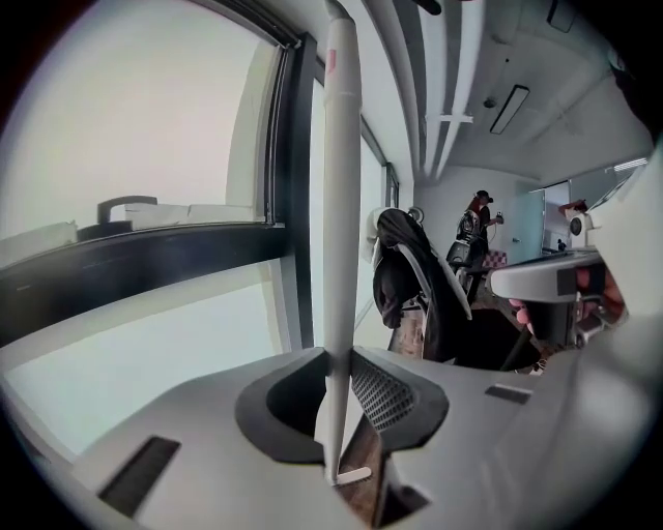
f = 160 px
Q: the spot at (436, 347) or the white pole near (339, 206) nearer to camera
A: Closer: the white pole near (339, 206)
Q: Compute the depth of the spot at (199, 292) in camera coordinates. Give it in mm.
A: 305 millimetres.
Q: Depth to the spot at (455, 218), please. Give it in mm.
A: Estimated at 2607 millimetres.
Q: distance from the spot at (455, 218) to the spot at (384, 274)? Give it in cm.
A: I'd say 297.7 centimetres.
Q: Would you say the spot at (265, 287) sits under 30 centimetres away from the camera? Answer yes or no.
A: no
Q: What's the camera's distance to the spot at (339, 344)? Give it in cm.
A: Somewhere near 9.5 centimetres.
